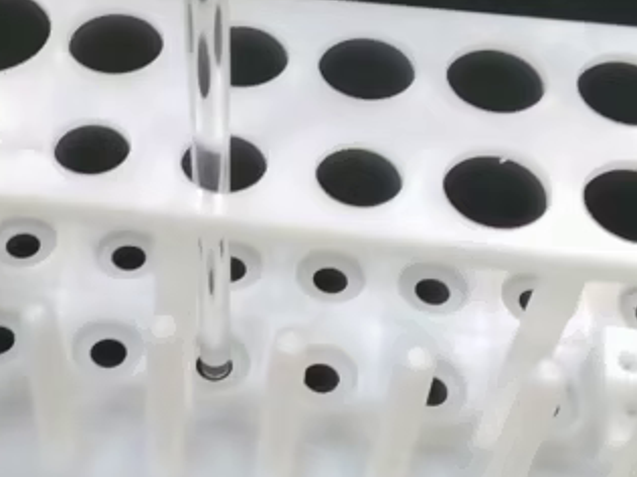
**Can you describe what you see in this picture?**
A clear, narrow tube stands in a white plastic rack that has rows of round holes and a row of upright pegs along the front.

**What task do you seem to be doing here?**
Placing or removing a test tube

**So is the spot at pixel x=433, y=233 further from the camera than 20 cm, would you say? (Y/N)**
Y

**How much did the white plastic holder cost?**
I can't tell its price from the photo.

